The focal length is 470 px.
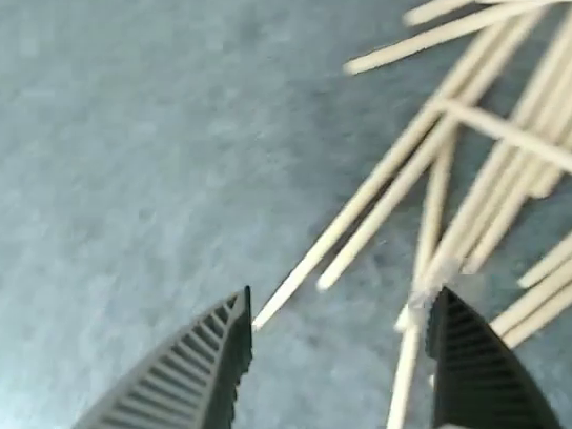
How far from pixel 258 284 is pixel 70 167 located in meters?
0.123

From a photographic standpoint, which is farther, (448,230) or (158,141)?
(158,141)

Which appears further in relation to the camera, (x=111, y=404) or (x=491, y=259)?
(x=491, y=259)

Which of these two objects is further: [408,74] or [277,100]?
[277,100]

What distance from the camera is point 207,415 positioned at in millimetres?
86

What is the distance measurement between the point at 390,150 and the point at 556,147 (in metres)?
0.057

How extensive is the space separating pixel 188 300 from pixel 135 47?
126mm

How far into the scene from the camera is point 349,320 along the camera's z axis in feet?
0.653

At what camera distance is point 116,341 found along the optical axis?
0.802 ft

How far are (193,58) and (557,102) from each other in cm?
15.3

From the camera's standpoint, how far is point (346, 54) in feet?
0.647

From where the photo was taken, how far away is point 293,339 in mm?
208

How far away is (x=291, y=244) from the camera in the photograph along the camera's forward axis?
0.681ft

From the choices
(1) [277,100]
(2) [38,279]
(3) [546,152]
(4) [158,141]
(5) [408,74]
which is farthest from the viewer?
(2) [38,279]

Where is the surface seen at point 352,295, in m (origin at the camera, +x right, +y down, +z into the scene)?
(0.028, 0.034, 0.198)

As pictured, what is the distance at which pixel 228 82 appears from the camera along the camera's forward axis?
21.8cm

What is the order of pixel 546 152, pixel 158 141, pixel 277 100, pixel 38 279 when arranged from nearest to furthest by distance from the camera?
pixel 546 152 < pixel 277 100 < pixel 158 141 < pixel 38 279

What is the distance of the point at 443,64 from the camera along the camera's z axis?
18.3 cm

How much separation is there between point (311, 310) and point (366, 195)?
0.056 meters

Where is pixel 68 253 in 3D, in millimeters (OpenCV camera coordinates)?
(-116, 21, 255)

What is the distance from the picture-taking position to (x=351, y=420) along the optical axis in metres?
0.199

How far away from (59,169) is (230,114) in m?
0.106

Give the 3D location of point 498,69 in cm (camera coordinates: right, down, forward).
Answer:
(7.8, -5.3, 17.6)
